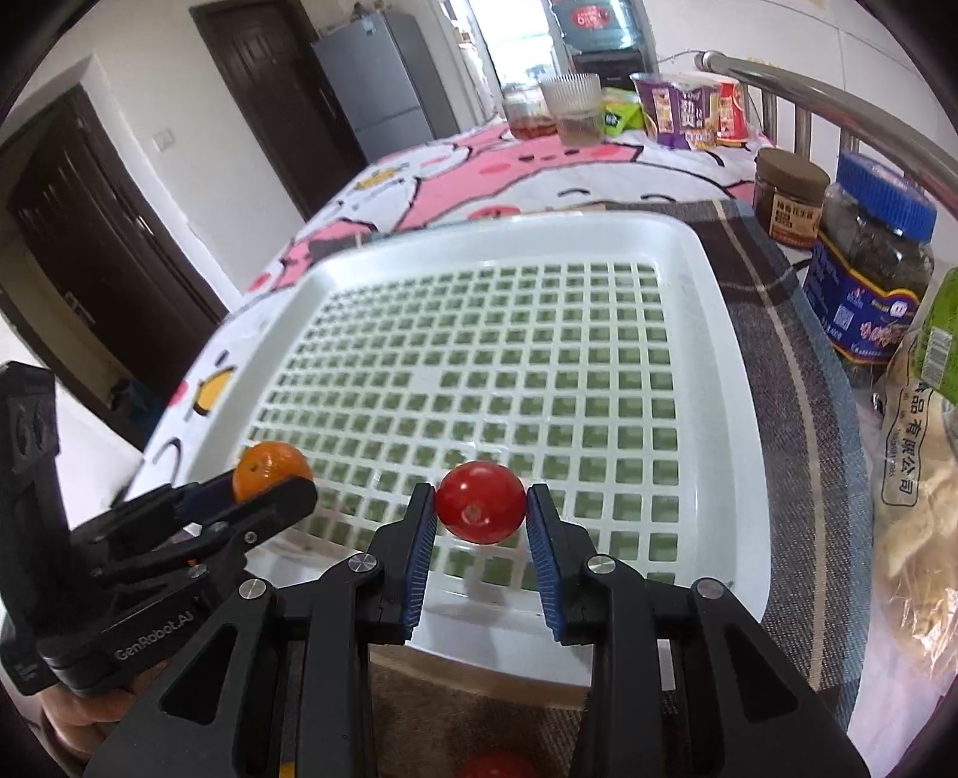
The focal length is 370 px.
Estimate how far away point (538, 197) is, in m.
0.344
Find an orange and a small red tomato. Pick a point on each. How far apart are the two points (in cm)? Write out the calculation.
Orange: pixel (264, 465), depth ~ 14.3 cm
Small red tomato: pixel (480, 498), depth ~ 10.5 cm
Gap across the image ~ 9.5 cm
Depth gap = 14.3 - 10.5 = 3.8 cm
Total distance = sqrt(gap across the image**2 + depth gap**2) = sqrt(9.5**2 + 3.8**2) = 10.2 cm
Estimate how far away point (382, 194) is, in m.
0.498
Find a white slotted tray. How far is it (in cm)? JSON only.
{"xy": [570, 349], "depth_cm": 18.9}
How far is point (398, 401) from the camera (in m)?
0.206
